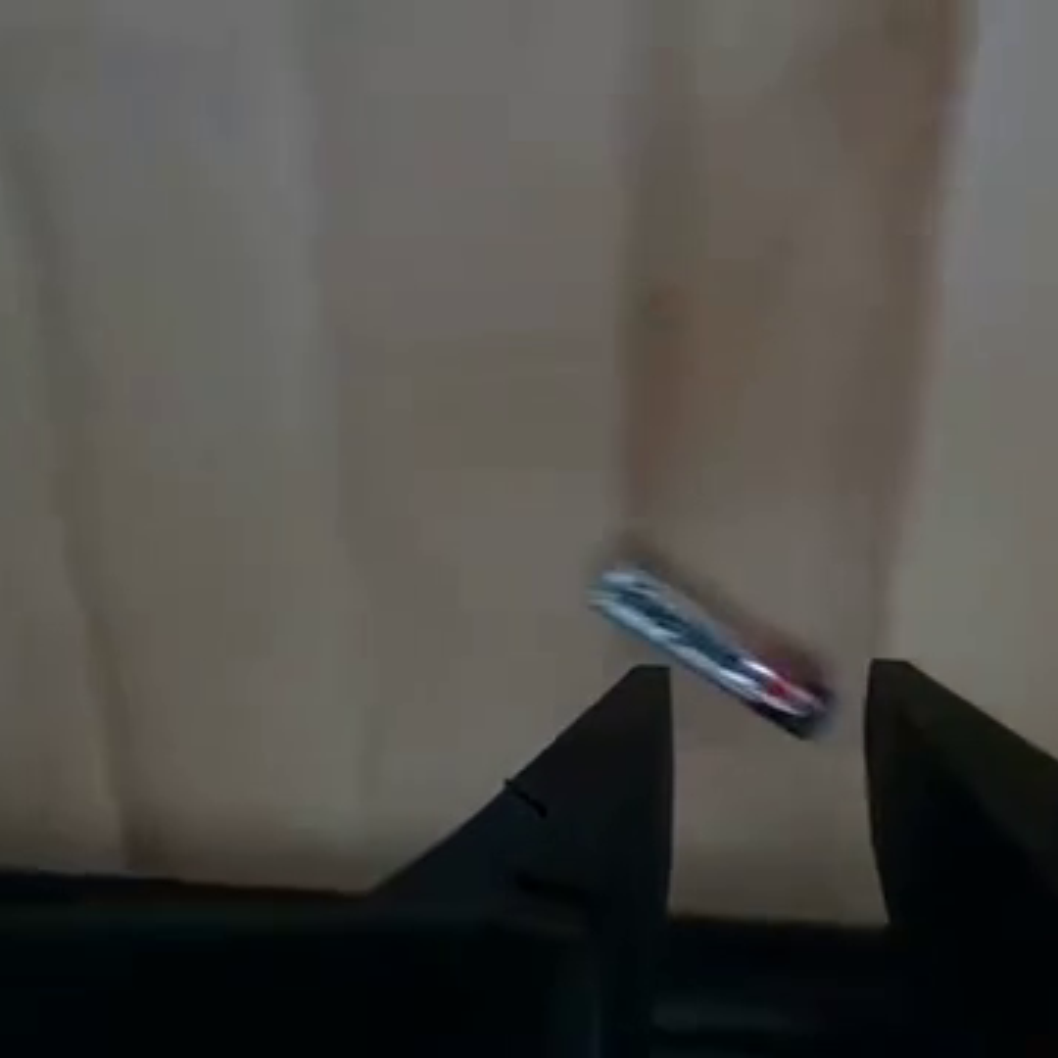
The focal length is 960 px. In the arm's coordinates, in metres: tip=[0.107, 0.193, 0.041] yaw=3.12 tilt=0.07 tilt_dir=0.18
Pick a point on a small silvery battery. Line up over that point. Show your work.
Small silvery battery: pixel (709, 648)
Where the gripper would land: (743, 532)
Error right in the image ≈ -0.005 m
Error up in the image ≈ -0.020 m
Image right, in the arm's axes = (cos(yaw), sin(yaw)) = (cos(3.12), sin(3.12)) = (-1.000, 0.022)
Image up, in the arm's axes = (-sin(yaw), cos(yaw)) = (-0.022, -1.000)
Move = error right × image right + error up × image up = -0.005 × (-1.000, 0.022) + (-0.020) × (-0.022, -1.000) = (0.005, 0.020) m
New position = tip + move = (0.107, 0.193) + (0.005, 0.020) = (0.112, 0.213) m
Length of the move = √(0.005² + 0.020²) = 0.021 m
Lined up to begin with (within 0.02 m)? 0.021 ≥ 0.02, so no
